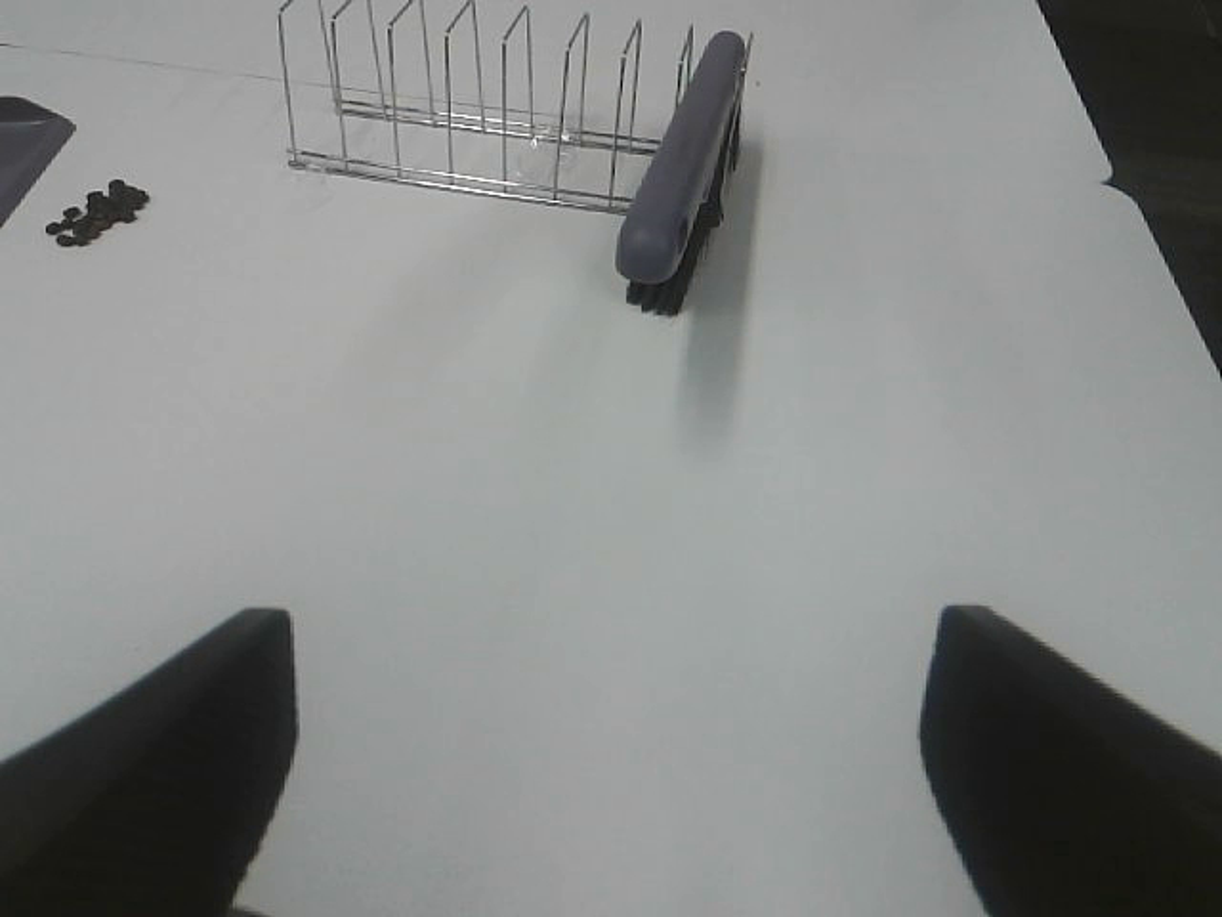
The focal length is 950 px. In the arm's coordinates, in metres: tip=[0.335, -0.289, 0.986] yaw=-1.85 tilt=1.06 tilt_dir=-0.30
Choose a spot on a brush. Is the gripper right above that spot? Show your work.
Brush: pixel (682, 163)
Spot straight below the gripper: below the picture
Offset right in the picture ~ 0.047 m
Offset up in the picture ~ 0.336 m
Picture right, in the arm's axes = (cos(yaw), sin(yaw)) = (cos(-1.85), sin(-1.85)) = (-0.276, -0.961)
Picture up, in the arm's axes = (-sin(yaw), cos(yaw)) = (0.961, -0.276)
Move = offset right * picture right + offset up * picture up = 0.047 * (-0.276, -0.961) + 0.336 * (0.961, -0.276) = (0.310, -0.138) m
Goal = tip + move = (0.335, -0.289) + (0.310, -0.138) = (0.645, -0.427) m
Length of the move = sqrt(0.310**2 + (-0.138)**2) = 0.339 m
Lined up (within 0.02 m)? 0.339 >= 0.02, so no
